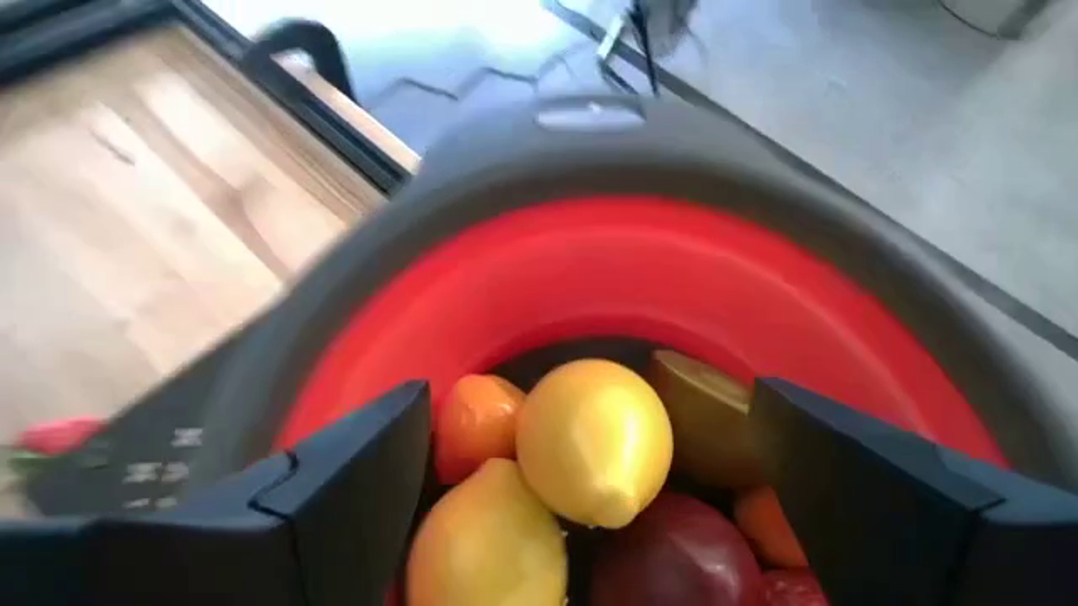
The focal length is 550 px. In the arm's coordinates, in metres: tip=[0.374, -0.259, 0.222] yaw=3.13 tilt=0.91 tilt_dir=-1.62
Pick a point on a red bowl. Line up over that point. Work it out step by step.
Red bowl: at (504, 295)
Spot straight below the gripper: (588, 437)
Gap right in the picture ≈ -0.024 m
Gap up in the picture ≈ 0.049 m
Picture right, in the arm's axes = (cos(yaw), sin(yaw)) = (cos(3.13), sin(3.13)) = (-1.000, 0.012)
Picture up, in the arm's axes = (-sin(yaw), cos(yaw)) = (-0.012, -1.000)
Move = gap right × picture right + gap up × picture up = -0.024 × (-1.000, 0.012) + 0.049 × (-0.012, -1.000) = (0.023, -0.049) m
Target = tip + move = (0.374, -0.259) + (0.023, -0.049) = (0.397, -0.308) m
Length of the move = √(0.023² + (-0.049)²) = 0.054 m
Lined up already (within 0.02 m)? 0.054 ≥ 0.02, so no
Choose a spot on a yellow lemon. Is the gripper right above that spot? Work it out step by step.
Yellow lemon: at (593, 441)
Spot straight below the gripper: (588, 437)
Gap right in the picture ≈ 0.001 m
Gap up in the picture ≈ -0.001 m
Picture right, in the arm's axes = (cos(yaw), sin(yaw)) = (cos(3.13), sin(3.13)) = (-1.000, 0.012)
Picture up, in the arm's axes = (-sin(yaw), cos(yaw)) = (-0.012, -1.000)
Move = gap right × picture right + gap up × picture up = 0.001 × (-1.000, 0.012) + (-0.001) × (-0.012, -1.000) = (-0.001, 0.001) m
Target = tip + move = (0.374, -0.259) + (-0.001, 0.001) = (0.373, -0.258) m
Length of the move = √((-0.001)² + 0.001²) = 0.001 m
Lined up (within 0.02 m)? 0.001 < 0.02, so yes
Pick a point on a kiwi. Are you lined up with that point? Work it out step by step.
Kiwi: at (708, 413)
Spot straight below the gripper: (588, 437)
Gap right in the picture ≈ 0.038 m
Gap up in the picture ≈ 0.015 m
Picture right, in the arm's axes = (cos(yaw), sin(yaw)) = (cos(3.13), sin(3.13)) = (-1.000, 0.012)
Picture up, in the arm's axes = (-sin(yaw), cos(yaw)) = (-0.012, -1.000)
Move = gap right × picture right + gap up × picture up = 0.038 × (-1.000, 0.012) + 0.015 × (-0.012, -1.000) = (-0.038, -0.015) m
Target = tip + move = (0.374, -0.259) + (-0.038, -0.015) = (0.336, -0.274) m
Length of the move = √((-0.038)² + (-0.015)²) = 0.041 m
Lined up (within 0.02 m)? 0.041 ≥ 0.02, so no
